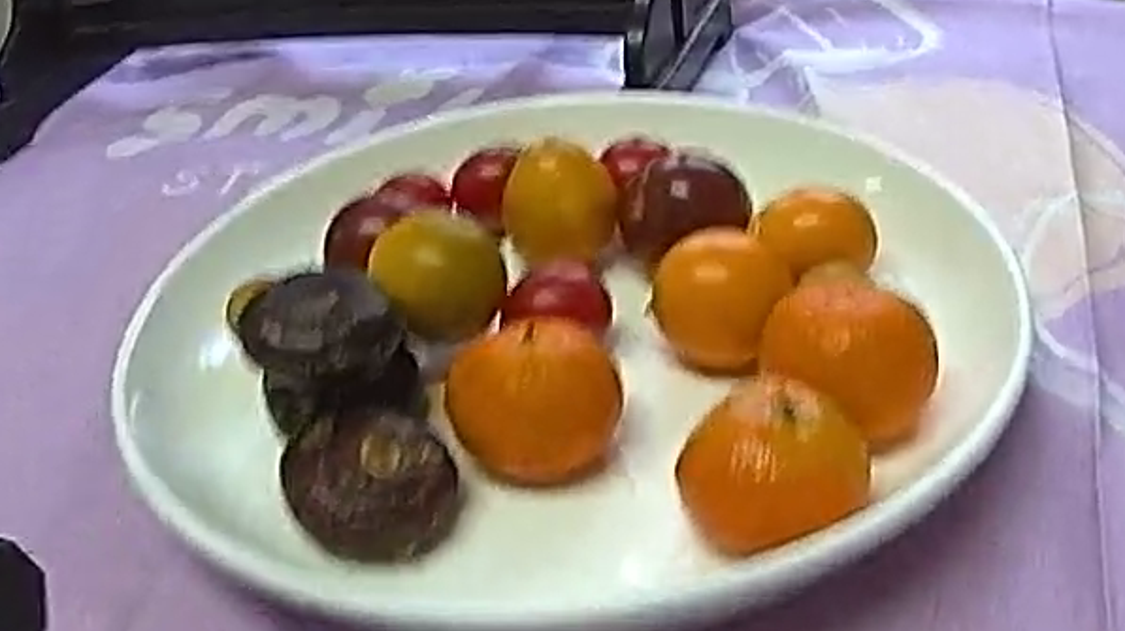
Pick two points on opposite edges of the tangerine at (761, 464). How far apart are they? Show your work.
Real size ≈ 4.2 cm
Endpoints: (683, 500), (854, 424)
Apparent size = √((854 - 683)² + (500 - 424)²) = 187 px
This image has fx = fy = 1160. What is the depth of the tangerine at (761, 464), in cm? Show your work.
Distance = focal length · real size / apparent size = 1160 · 4.2 / 187 = 26.1 cm
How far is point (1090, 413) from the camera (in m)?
0.30
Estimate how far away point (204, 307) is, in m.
0.34
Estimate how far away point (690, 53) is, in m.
0.48
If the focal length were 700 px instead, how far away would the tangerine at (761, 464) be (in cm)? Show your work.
Distance = focal length · real size / apparent size = 700 · 4.2 / 187 = 15.7 cm
